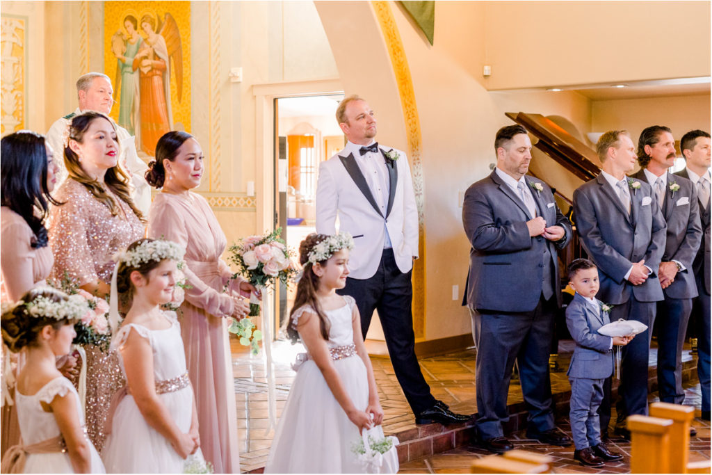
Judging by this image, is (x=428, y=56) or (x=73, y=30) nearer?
(x=428, y=56)

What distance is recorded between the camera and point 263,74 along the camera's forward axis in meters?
8.39

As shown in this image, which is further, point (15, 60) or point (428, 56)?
point (15, 60)

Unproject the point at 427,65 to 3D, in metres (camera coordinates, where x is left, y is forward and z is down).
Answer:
(-0.58, 6.77, -1.40)

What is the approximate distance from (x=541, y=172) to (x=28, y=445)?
16.4 feet

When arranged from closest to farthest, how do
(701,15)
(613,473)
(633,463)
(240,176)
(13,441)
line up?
(633,463)
(13,441)
(613,473)
(701,15)
(240,176)

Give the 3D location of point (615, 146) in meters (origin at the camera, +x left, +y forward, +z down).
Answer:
(-1.54, 4.93, -0.54)

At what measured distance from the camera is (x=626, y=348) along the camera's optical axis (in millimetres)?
5000

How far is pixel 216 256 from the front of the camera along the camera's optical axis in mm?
3508

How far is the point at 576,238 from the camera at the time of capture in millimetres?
6418

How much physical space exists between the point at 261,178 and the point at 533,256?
13.9 feet

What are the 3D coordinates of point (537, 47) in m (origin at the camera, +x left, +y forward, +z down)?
(-1.58, 7.18, -1.64)

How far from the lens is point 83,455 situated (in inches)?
101

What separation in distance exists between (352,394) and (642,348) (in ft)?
7.37

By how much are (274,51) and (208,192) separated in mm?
1581

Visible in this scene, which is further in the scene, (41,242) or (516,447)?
(516,447)

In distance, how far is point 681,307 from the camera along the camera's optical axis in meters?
5.24

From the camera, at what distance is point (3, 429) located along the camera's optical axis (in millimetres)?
2809

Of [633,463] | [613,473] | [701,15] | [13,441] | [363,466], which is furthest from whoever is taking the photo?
[701,15]

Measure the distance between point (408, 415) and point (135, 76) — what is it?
5310 mm

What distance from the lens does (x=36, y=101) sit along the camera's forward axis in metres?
8.94

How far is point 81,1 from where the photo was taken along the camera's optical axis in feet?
29.1

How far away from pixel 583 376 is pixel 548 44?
3.59m
